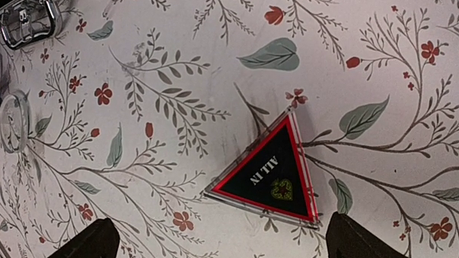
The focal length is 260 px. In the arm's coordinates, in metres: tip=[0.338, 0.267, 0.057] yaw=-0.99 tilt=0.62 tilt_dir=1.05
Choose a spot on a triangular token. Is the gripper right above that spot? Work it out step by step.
Triangular token: at (267, 179)
Going straight down, the gripper lands at: (245, 203)
Gap right in the picture ≈ 0.012 m
Gap up in the picture ≈ 0.014 m
Picture right, in the arm's axes = (cos(yaw), sin(yaw)) = (cos(-0.99), sin(-0.99)) = (0.549, -0.836)
Picture up, in the arm's axes = (-sin(yaw), cos(yaw)) = (0.836, 0.549)
Move = gap right × picture right + gap up × picture up = 0.012 × (0.549, -0.836) + 0.014 × (0.836, 0.549) = (0.018, -0.002) m
Target = tip + move = (0.338, 0.267) + (0.018, -0.002) = (0.356, 0.265) m
Length of the move = √(0.018² + (-0.002)²) = 0.018 m
Lined up (within 0.02 m)? 0.018 < 0.02, so yes
